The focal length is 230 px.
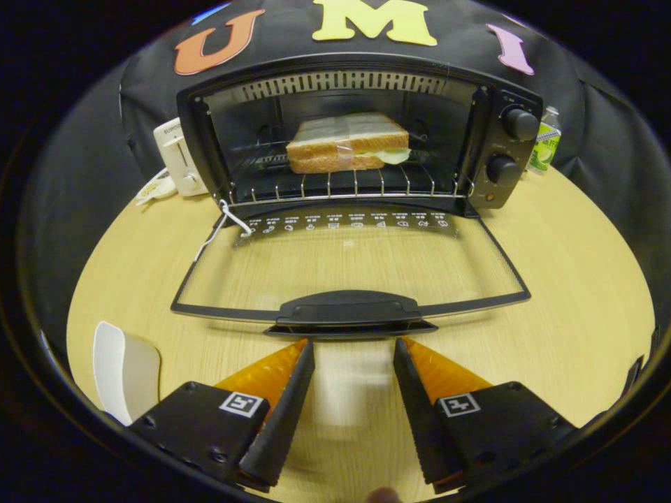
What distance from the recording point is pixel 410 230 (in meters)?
0.222

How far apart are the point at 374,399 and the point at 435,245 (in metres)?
0.166

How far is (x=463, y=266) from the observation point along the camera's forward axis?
0.183 m

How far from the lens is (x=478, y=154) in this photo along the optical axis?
16.0 centimetres

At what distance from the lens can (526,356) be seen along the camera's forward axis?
0.362 ft

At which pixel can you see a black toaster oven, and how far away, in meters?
[504, 150], 0.146 meters

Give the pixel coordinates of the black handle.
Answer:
[349, 309]

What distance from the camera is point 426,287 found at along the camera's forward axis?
6.78 inches

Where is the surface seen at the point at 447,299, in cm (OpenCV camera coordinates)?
(8.9, 4.4, 16.2)

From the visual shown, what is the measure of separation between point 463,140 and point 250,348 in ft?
0.916

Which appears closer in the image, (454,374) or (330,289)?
(454,374)

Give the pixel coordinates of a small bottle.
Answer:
(545, 143)

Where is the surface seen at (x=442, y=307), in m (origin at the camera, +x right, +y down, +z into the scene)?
(0.066, 0.040, 0.124)

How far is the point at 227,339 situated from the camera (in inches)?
6.08

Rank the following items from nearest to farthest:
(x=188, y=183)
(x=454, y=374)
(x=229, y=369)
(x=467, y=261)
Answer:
(x=454, y=374)
(x=229, y=369)
(x=467, y=261)
(x=188, y=183)

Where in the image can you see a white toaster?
[178,155]

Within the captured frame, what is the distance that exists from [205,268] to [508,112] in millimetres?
338

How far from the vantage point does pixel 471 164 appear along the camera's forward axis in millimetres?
174

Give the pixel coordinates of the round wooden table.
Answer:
[574,307]

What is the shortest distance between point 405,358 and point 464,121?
22.9cm

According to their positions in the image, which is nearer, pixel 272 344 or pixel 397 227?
pixel 272 344

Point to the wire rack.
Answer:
(351, 185)

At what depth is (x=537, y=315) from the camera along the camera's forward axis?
0.134 metres
